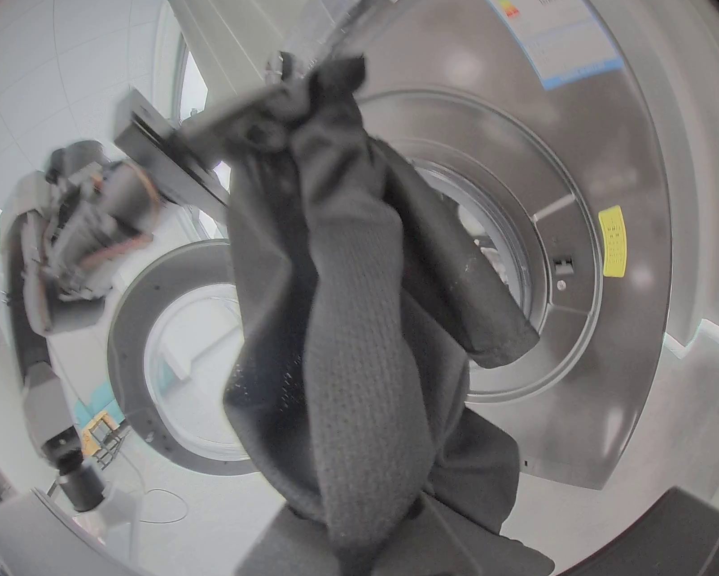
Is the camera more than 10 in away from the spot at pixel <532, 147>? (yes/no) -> No.
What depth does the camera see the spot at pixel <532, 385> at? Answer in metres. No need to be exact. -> That's 0.24 m.
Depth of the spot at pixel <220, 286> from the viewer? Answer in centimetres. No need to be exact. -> 35 cm.
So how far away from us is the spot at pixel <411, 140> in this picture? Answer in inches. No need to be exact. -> Maybe 8 in.
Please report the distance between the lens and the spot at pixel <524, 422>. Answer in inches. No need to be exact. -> Close to 11 in.
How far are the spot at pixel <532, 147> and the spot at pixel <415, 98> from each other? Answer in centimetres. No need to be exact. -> It comes to 11 cm.
